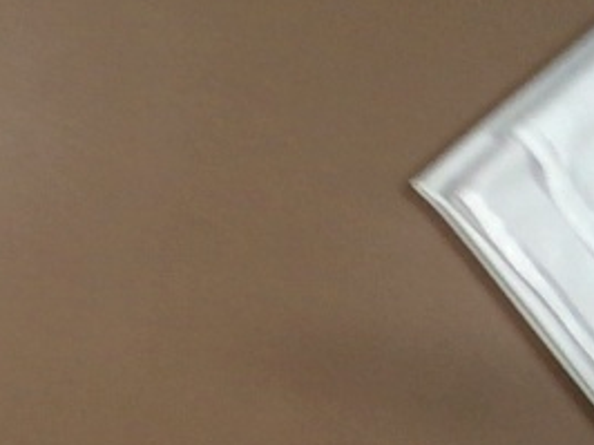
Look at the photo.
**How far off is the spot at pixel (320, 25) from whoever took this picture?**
42.2 centimetres.

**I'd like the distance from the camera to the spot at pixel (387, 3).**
42.5 centimetres.

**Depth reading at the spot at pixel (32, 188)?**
40.6 centimetres.

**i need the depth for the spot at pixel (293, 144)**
42.3 centimetres.

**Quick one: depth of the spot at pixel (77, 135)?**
40.9 centimetres.

